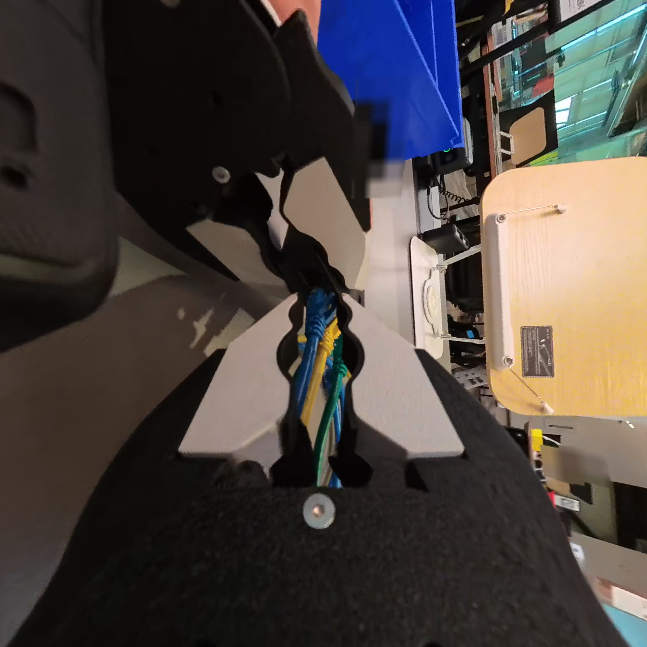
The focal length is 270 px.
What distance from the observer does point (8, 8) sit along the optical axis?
0.101 ft

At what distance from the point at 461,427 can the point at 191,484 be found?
2.53 inches

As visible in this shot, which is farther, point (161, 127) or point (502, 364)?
point (502, 364)

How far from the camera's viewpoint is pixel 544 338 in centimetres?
37.1

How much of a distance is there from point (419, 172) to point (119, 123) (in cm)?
55.5

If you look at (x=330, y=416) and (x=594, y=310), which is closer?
(x=330, y=416)

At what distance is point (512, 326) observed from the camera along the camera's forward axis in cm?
37.7

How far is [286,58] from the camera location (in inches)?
2.91

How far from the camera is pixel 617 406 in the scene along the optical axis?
0.36 metres

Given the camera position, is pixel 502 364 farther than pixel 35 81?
Yes

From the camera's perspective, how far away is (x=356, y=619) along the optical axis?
3.8cm

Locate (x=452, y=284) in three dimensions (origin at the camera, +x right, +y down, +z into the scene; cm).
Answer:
(84.9, -25.9, 178.9)

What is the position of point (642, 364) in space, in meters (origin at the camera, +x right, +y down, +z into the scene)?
(0.416, 0.053, 0.354)

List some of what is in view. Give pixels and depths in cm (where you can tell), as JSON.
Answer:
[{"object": "blue ethernet plug", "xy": [320, 306], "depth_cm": 14.4}, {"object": "switch", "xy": [304, 271], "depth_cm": 14.8}, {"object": "yellow cord", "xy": [324, 353]}, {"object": "green cord", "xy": [336, 381]}, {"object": "light wooden board", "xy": [567, 280], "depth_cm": 36.9}]

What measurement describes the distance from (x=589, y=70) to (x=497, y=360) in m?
6.95

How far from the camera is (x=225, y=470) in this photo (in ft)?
0.20

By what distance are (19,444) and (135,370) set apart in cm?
4.6

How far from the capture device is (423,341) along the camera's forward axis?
485 mm
